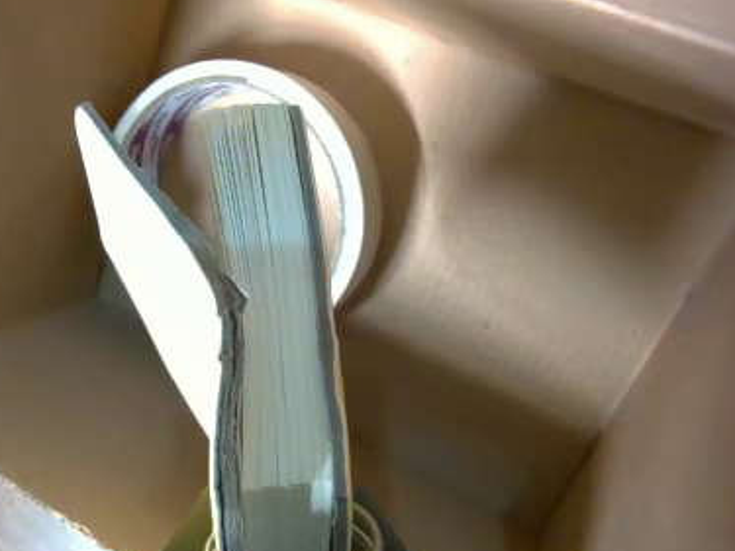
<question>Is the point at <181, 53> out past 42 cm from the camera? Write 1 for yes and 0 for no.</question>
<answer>0</answer>
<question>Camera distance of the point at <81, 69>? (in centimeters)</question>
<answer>About 18.3 cm</answer>
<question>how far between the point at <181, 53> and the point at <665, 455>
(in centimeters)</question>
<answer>About 18.4 cm</answer>
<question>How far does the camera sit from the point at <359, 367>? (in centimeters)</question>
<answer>About 21.8 cm</answer>
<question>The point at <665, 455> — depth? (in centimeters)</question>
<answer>About 15.4 cm</answer>
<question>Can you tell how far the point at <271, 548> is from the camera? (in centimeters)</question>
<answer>About 6.5 cm</answer>
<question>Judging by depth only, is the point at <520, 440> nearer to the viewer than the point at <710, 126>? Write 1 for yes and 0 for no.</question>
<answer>0</answer>
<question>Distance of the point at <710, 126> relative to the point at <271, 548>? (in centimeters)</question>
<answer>About 16.0 cm</answer>
